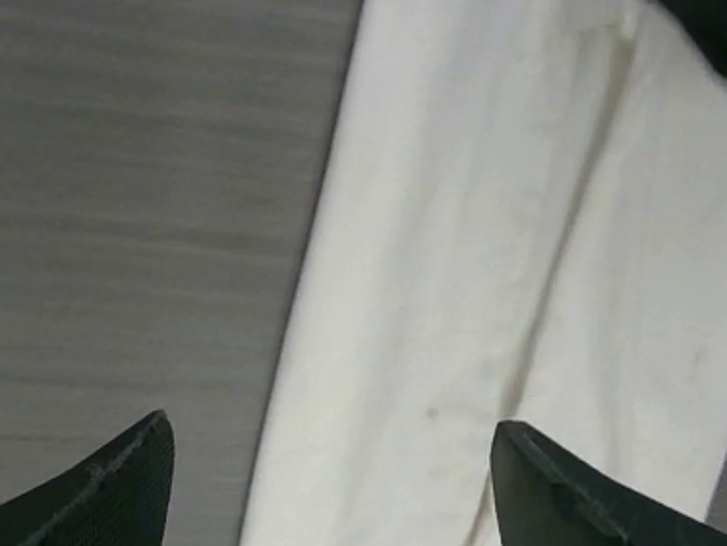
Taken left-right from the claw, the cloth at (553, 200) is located 10 cm right.
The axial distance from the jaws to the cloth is 20 cm.
